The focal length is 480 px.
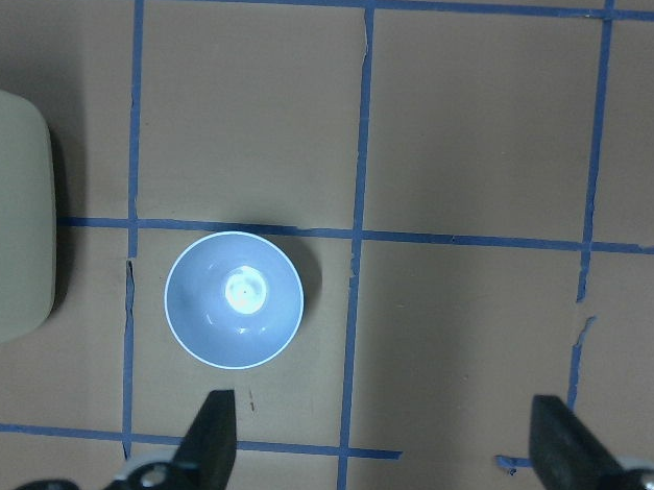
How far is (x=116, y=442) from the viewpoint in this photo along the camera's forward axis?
21.50 inches

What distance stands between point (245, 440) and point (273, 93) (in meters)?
0.380

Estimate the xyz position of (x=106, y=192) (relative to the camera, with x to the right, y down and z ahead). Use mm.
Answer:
(-238, -57, 525)

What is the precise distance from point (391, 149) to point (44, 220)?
362 mm

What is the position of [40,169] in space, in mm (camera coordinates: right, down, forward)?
(-286, -75, 483)

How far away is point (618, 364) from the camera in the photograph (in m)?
0.511

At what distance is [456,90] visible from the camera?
0.498 metres

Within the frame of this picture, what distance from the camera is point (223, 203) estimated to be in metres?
0.521

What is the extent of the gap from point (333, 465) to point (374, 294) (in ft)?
0.646

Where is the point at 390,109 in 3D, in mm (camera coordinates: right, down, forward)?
(66, -140, 503)

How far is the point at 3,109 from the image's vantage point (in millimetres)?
441

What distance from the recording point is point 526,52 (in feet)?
1.612

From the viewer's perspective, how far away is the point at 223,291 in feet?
1.720

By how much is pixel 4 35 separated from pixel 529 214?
0.588 meters

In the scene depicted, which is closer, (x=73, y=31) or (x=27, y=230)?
(x=27, y=230)

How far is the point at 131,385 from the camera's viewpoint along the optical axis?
54.1cm

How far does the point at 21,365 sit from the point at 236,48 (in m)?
0.424

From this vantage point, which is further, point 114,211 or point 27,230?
point 114,211

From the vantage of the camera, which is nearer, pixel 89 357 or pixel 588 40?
pixel 588 40

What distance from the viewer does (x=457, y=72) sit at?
1.628 feet

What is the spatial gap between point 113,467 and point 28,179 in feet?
1.080
